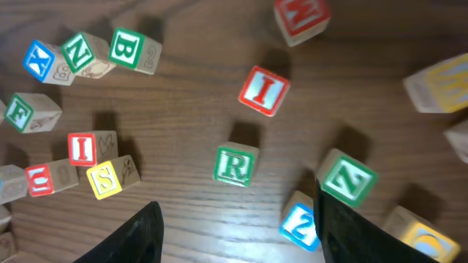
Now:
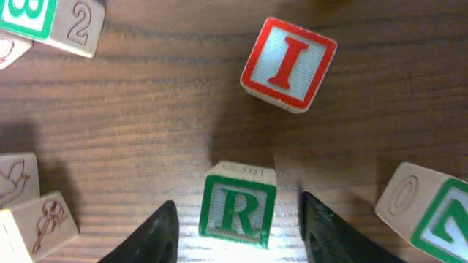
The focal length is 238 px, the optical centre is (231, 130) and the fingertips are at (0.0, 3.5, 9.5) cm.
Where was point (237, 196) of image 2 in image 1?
[234, 159]
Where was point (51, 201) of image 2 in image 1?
[127, 159]
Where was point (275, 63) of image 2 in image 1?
[256, 90]
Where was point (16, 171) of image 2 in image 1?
[108, 140]
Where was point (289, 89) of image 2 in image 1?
[263, 104]
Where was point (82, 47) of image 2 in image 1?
[149, 69]
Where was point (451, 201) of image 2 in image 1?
[341, 167]
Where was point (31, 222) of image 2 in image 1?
[120, 169]
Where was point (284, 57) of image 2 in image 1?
[262, 87]
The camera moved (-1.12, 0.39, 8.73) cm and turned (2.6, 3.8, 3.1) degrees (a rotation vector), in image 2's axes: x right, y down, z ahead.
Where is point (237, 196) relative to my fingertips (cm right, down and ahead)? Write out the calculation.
In image 1: (234, 159)
Lens distortion: small
With the camera's turn undone = (234, 159) rotated by (-2.6, -3.8, -3.1) degrees = (220, 170)
Shift in y = 170 - 196 = -26 px
Pixels from centre = 170 - 130 = 40 px
Depth = (focal length · move down - pixels from centre · move ahead) / shift = (238 · 0.39 - 40 · 8.73) / (-26) = (92.82 - 349.2) / (-26) = -256.38 / (-26) = 9.9 cm
Right of the camera = (x - centre x) · depth / focal length = (237 - 231) · 9.9 / 238 = 0.2 cm
Down from the camera = (y - centre y) · depth / focal length = (196 - 130) · 9.9 / 238 = 2.7 cm
Offset = (right, down, depth) - fingertips = (0.2, 2.7, 9.9) - (0.0, 3.5, 9.5) = (0.2, -0.8, 0.4) cm
Is that point where the fingertips would close? maybe
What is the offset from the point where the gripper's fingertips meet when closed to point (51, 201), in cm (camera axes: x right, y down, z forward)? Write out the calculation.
In image 1: (127, 159)
Lens distortion: small
With the camera's turn undone = (127, 159) rotated by (-2.6, -3.8, -3.1) degrees = (109, 177)
Shift in x = 109 - 51 = 58 px
Pixels from centre = 109 - 231 = -122 px
Depth = (focal length · move right - pixels from centre · move ahead) / shift = (238 · (-1.12) - (-122) · 8.73) / 58 = (-266.56 - (-1065.06)) / 58 = 798.5 / 58 = 13.8 cm
Right of the camera ≈ -10.6 cm
Down from the camera ≈ 4.2 cm
Offset = (right, down, depth) - fingertips = (-10.6, 4.2, 13.8) - (0.0, 3.5, 9.5) = (-10.6, 0.7, 4.3) cm
Is that point where the fingertips would close? no
